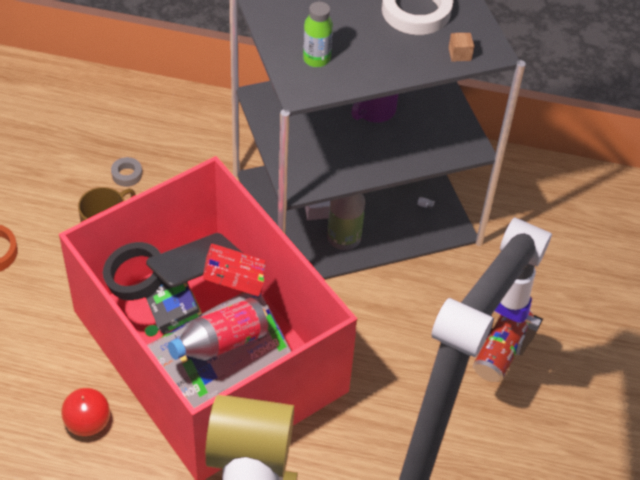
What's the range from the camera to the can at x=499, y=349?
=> Looks like 2.03 m.
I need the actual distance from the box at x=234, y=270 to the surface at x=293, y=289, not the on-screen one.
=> Somewhere around 0.13 m.
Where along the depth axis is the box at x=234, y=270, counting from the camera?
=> It's about 2.02 m away.
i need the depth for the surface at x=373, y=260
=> Roughly 2.29 m from the viewpoint.
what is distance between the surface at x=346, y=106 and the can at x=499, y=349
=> About 0.51 m, straight-line.
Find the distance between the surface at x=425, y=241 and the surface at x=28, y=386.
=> It comes to 0.75 m.
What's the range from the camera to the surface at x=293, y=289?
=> The surface at x=293, y=289 sits about 2.11 m away.
